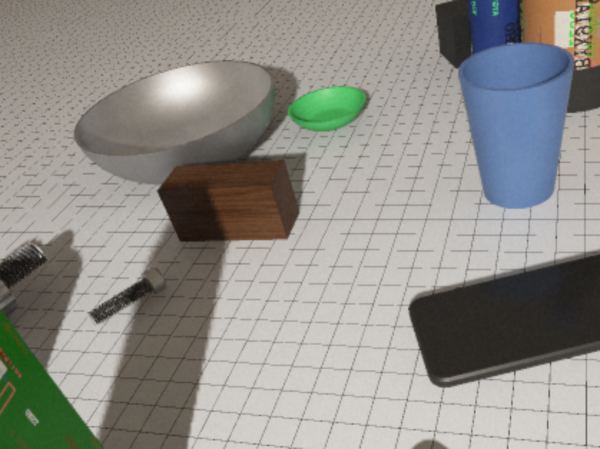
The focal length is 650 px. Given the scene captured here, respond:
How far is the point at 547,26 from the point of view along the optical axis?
0.532m

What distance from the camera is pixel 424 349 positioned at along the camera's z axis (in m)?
0.367

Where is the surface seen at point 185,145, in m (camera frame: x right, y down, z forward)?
(-0.091, -0.063, 0.545)

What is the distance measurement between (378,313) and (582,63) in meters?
0.296

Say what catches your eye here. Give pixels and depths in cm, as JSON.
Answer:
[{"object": "block", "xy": [231, 202], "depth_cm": 49.9}, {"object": "bowl", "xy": [179, 119], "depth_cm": 70.1}]

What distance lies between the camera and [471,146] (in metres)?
0.555

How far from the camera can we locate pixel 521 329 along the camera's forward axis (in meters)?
0.360

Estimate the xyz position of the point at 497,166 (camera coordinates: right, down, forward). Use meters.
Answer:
(0.140, -0.041, 0.450)

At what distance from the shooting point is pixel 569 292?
37.5cm

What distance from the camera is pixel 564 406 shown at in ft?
1.048

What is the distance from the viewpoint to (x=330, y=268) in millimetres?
464

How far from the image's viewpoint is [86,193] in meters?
0.647
